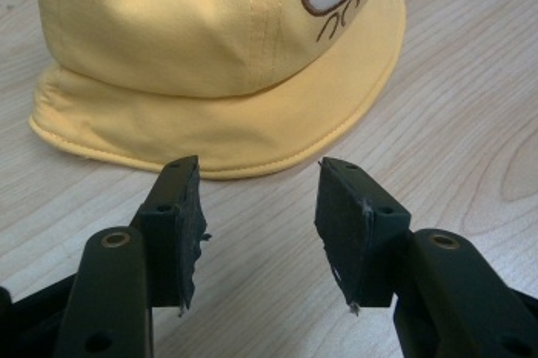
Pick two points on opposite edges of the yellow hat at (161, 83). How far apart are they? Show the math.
Real size ≈ 17.2 cm
Edges: (39, 83), (383, 83)
Apparent size = 383 - 39 = 344 px
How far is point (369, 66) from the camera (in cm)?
17.5
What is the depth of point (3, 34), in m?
0.21
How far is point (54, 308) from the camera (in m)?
0.07
